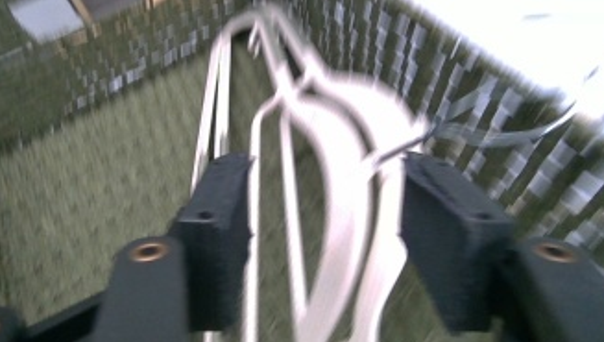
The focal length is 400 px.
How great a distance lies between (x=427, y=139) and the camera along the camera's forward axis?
22.3 cm

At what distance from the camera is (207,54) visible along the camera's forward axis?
33.9 centimetres

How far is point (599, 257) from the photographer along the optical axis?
16.6 centimetres

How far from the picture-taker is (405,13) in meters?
0.186

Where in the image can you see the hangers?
(346, 169)

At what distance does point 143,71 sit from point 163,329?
1.025ft

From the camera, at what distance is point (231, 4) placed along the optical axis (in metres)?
0.333

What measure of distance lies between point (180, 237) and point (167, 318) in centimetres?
2.1

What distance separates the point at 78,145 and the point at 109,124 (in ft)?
0.090

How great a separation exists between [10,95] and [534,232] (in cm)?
33.9

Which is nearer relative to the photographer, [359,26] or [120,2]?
[359,26]

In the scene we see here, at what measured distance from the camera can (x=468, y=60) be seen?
16.9cm

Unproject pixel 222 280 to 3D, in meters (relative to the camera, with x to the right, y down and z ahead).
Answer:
(-0.015, 0.021, 0.076)

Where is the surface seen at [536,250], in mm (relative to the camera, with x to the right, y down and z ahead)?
(39, 13, 68)

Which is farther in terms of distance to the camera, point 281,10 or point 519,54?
point 519,54

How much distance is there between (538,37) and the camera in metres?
0.333

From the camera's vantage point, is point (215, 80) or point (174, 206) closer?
point (174, 206)

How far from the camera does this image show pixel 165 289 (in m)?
0.061
